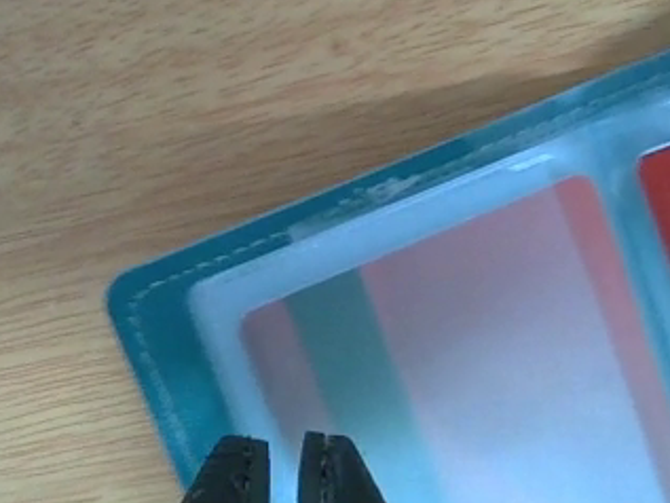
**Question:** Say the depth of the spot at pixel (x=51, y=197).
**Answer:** Approx. 13.3cm

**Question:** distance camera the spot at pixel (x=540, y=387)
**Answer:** Approx. 13.5cm

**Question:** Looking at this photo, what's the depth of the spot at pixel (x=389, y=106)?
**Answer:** Approx. 12.9cm

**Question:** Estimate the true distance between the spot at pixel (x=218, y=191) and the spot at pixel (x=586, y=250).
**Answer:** Approx. 5.8cm

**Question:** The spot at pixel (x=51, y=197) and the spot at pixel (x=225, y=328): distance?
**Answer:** Approx. 3.6cm

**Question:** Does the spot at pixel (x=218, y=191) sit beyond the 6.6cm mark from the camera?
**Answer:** Yes

